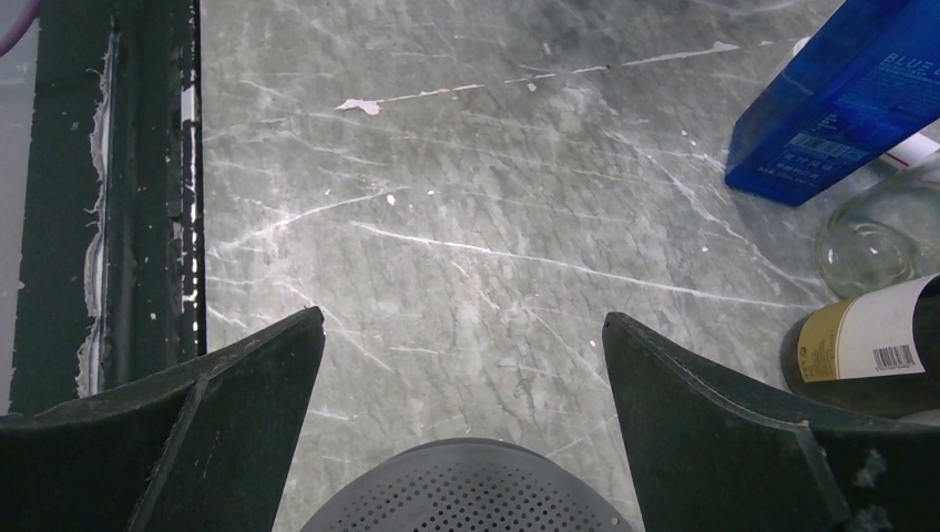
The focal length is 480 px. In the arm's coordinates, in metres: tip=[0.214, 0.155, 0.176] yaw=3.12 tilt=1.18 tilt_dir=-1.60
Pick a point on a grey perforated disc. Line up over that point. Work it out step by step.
Grey perforated disc: at (461, 484)
Spot straight below the gripper: (466, 373)
Error right in the picture ≈ -0.001 m
Error up in the picture ≈ -0.058 m
Picture right, in the arm's axes = (cos(yaw), sin(yaw)) = (cos(3.12), sin(3.12)) = (-1.000, 0.022)
Picture up, in the arm's axes = (-sin(yaw), cos(yaw)) = (-0.022, -1.000)
Move = error right × picture right + error up × picture up = -0.001 × (-1.000, 0.022) + (-0.058) × (-0.022, -1.000) = (0.002, 0.058) m
New position = tip + move = (0.214, 0.155) + (0.002, 0.058) = (0.216, 0.213) m
Distance to move = √(0.002² + 0.058²) = 0.058 m
Lined up before the move (within 0.02 m)? 0.058 ≥ 0.02, so no
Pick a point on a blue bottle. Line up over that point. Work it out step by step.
Blue bottle: at (850, 99)
Spot straight below the gripper: (466, 373)
Error right in the picture ≈ 0.200 m
Error up in the picture ≈ 0.129 m
Picture right, in the arm's axes = (cos(yaw), sin(yaw)) = (cos(3.12), sin(3.12)) = (-1.000, 0.022)
Picture up, in the arm's axes = (-sin(yaw), cos(yaw)) = (-0.022, -1.000)
Move = error right × picture right + error up × picture up = 0.200 × (-1.000, 0.022) + 0.129 × (-0.022, -1.000) = (-0.203, -0.125) m
New position = tip + move = (0.214, 0.155) + (-0.203, -0.125) = (0.011, 0.030) m
Distance to move = √((-0.203)² + (-0.125)²) = 0.238 m
Lined up before the move (within 0.02 m)? 0.238 ≥ 0.02, so no
